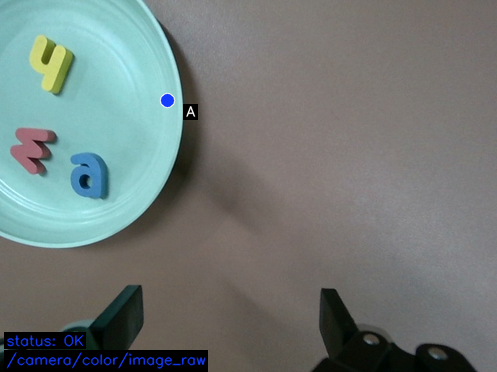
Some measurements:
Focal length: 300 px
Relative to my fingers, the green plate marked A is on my left.
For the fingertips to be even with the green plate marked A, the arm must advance 5.8 centimeters.
